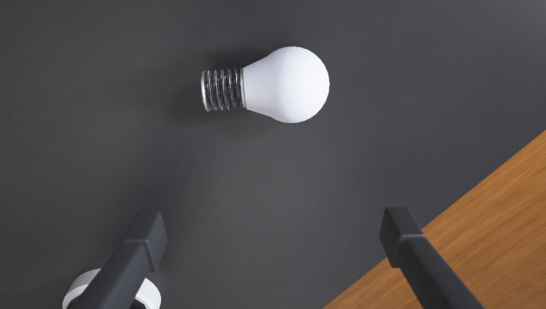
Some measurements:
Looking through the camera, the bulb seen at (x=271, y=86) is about 18.5 cm away.
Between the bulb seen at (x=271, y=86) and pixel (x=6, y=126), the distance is 20.0 cm.
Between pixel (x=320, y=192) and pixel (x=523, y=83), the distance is 17.3 cm.
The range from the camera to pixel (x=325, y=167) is 26.6 cm.
